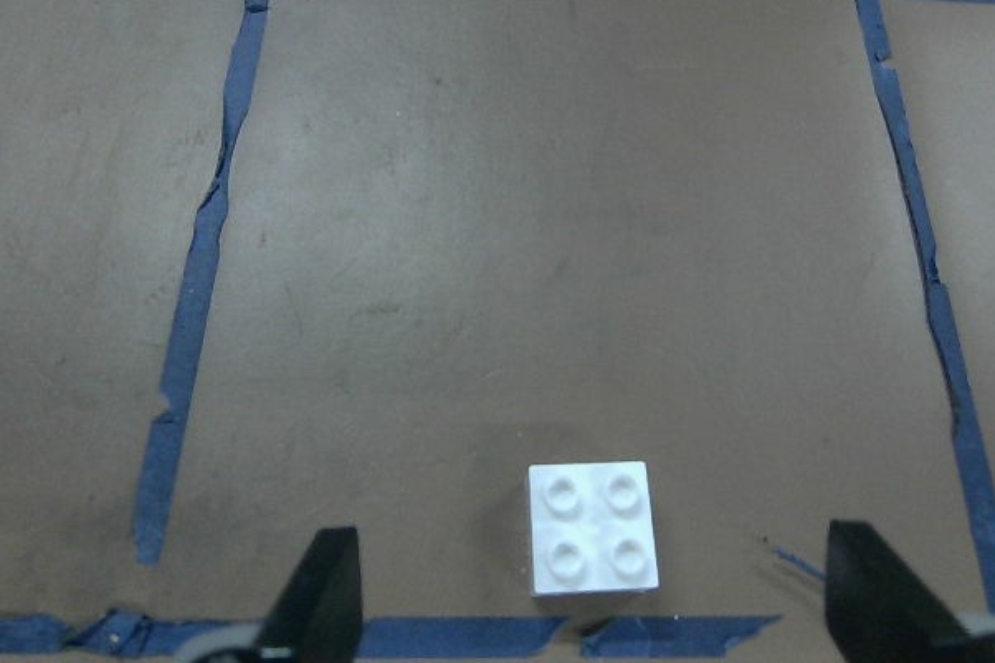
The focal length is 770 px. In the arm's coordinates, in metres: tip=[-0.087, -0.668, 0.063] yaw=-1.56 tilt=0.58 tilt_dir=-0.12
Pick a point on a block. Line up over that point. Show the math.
Block: at (589, 510)
Going straight down, the gripper lands at: (568, 562)
Offset right in the image ~ 0.006 m
Offset up in the image ~ 0.013 m
Image right, in the arm's axes = (cos(yaw), sin(yaw)) = (cos(-1.56), sin(-1.56)) = (0.011, -1.000)
Image up, in the arm's axes = (-sin(yaw), cos(yaw)) = (1.000, 0.011)
Move = offset right * image right + offset up * image up = 0.006 * (0.011, -1.000) + 0.013 * (1.000, 0.011) = (0.013, -0.006) m
New position = tip + move = (-0.087, -0.668) + (0.013, -0.006) = (-0.074, -0.674) m
Distance to move = sqrt(0.013**2 + (-0.006)**2) = 0.014 m
Lined up before the move (within 0.02 m)? 0.014 < 0.02, so yes
